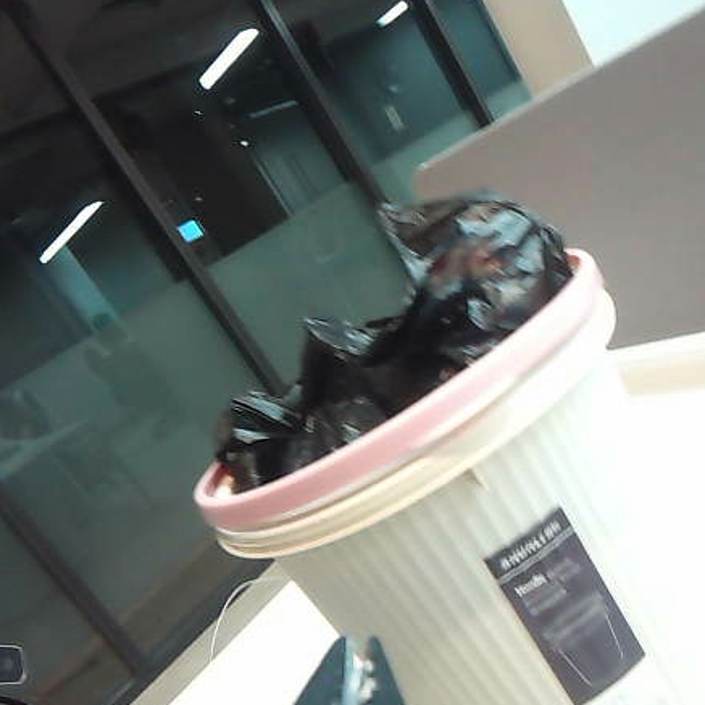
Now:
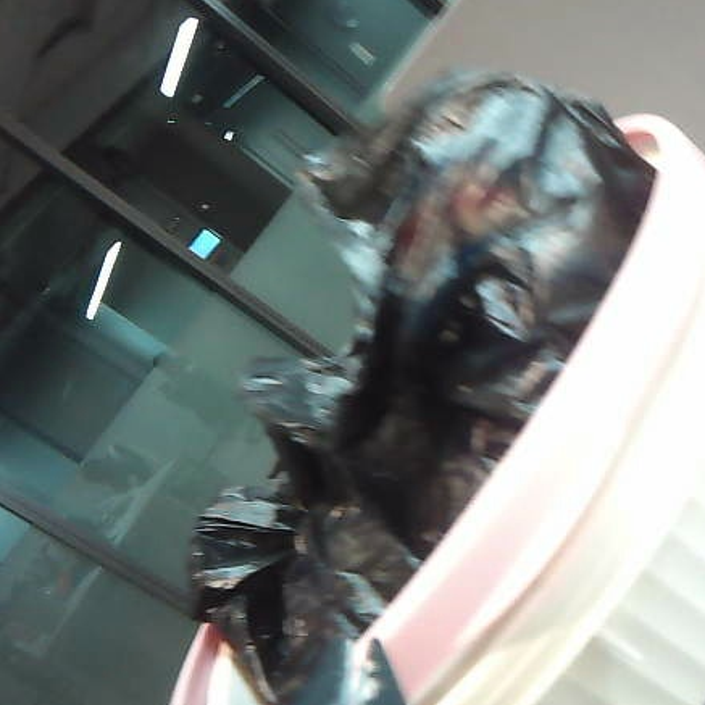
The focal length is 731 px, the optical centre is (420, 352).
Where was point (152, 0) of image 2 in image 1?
[223, 1]
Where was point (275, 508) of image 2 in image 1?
[282, 410]
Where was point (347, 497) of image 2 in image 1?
[354, 396]
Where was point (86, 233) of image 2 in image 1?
[75, 182]
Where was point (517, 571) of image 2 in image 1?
[449, 423]
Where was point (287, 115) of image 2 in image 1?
[306, 145]
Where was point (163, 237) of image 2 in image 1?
[158, 211]
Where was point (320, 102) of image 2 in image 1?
[340, 145]
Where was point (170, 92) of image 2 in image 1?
[207, 86]
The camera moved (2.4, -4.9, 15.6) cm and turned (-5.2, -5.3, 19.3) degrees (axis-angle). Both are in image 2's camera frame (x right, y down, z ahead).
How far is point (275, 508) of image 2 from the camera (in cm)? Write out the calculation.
In image 1: (282, 410)
Lens distortion: small
Corrected for the turn = (282, 410) rotated by (5.2, 5.3, -19.3) degrees = (366, 375)
Disparity in y = 375 - 508 = -133 px
Pixels from centre = 375 - 352 = 23 px
Depth = (focal length × move down - pixels from centre × move ahead) / disparity = (731 × (-4.9) - 23 × 15.6) / (-133) = (-3581.9 - 358.8) / (-133) = -3940.7 / (-133) = 29.6 cm
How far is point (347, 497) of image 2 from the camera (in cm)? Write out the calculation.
In image 1: (354, 396)
Lens distortion: small
Corrected for the turn = (354, 396) rotated by (5.2, 5.3, -19.3) degrees = (428, 339)
Disparity in y = 339 - 497 = -158 px
Pixels from centre = 339 - 352 = -13 px
Depth = (focal length × move down - pixels from centre × move ahead) / disparity = (731 × (-4.9) - (-13) × 15.6) / (-158) = (-3581.9 - (-202.8)) / (-158) = -3379.1 / (-158) = 21.4 cm
